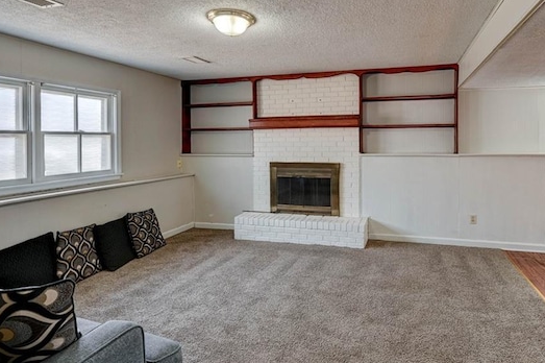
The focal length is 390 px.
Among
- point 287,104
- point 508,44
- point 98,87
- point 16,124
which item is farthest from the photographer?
point 287,104

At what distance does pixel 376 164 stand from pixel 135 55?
3258 mm

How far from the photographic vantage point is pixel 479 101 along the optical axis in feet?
16.2

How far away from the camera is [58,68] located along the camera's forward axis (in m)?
4.10

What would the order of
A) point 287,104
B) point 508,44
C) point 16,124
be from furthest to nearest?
point 287,104 > point 16,124 > point 508,44

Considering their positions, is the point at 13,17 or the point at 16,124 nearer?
the point at 13,17

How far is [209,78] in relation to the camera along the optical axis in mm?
5958

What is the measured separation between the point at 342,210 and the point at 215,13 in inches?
130

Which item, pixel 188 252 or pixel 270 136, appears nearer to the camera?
pixel 188 252

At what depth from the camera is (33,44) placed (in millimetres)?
3838

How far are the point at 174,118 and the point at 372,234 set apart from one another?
339 cm

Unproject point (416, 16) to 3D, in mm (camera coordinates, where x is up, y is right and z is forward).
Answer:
(1286, 1121, 2993)

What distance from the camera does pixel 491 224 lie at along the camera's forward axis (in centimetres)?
476

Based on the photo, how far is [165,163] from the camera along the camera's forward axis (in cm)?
585

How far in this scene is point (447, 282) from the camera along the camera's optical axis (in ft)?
11.8

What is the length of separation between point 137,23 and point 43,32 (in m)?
0.96

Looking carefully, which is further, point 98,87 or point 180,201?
point 180,201

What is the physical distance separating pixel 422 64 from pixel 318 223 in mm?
2401

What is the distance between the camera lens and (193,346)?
2.58 m

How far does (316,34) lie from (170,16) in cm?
129

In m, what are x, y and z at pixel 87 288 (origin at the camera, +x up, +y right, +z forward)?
(-0.98, -1.69, 3.68)

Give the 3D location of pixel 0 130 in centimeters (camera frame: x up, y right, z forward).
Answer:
(45, -241, 358)

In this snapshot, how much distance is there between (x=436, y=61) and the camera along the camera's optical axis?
463cm
